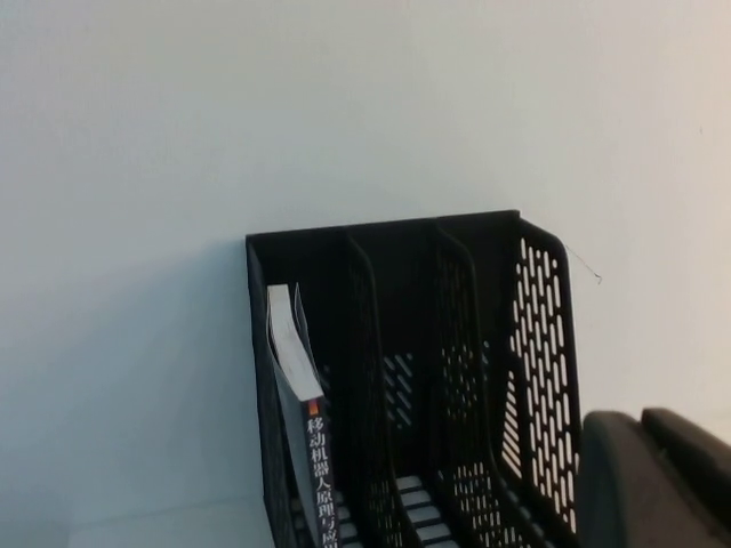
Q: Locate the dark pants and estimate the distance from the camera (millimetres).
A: not in the image
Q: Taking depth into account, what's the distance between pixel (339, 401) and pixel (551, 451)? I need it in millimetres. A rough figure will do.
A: about 194 millimetres
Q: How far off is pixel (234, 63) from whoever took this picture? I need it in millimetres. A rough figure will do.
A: about 550 millimetres
